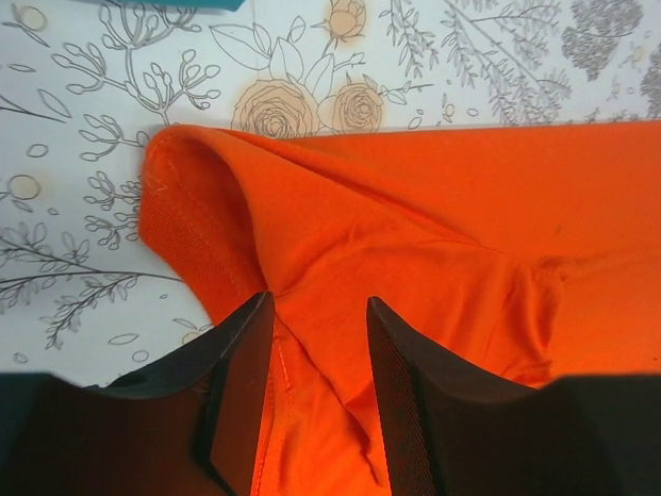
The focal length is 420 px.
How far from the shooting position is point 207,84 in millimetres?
161

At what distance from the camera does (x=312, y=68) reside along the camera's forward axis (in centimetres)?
17.9

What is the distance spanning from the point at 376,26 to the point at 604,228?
0.240 m

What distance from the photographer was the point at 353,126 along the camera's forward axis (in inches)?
7.72

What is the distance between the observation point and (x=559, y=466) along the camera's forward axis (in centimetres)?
3.4

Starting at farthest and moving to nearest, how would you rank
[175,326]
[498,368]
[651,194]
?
1. [651,194]
2. [498,368]
3. [175,326]

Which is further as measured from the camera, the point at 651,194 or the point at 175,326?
the point at 651,194

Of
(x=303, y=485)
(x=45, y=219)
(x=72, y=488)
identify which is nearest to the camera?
(x=72, y=488)

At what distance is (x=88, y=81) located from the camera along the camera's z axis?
14.2cm

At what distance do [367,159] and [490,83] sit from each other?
0.090 metres

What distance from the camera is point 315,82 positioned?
0.181 m

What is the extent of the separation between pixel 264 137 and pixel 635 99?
0.906 feet

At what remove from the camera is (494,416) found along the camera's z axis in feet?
0.144

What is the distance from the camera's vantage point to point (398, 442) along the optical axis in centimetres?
8.2

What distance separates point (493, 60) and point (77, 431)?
0.247 meters

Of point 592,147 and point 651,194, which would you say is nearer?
point 592,147

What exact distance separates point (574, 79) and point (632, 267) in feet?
0.595

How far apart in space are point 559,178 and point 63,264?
282 millimetres

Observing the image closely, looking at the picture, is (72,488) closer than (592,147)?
Yes

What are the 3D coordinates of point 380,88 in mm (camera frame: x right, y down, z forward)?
(23, -75, 197)

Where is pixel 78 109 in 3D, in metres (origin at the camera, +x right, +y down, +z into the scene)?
(-0.088, -0.049, 0.143)

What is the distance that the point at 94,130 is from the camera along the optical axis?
147 mm

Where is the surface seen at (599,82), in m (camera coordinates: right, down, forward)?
(0.173, -0.107, 0.271)
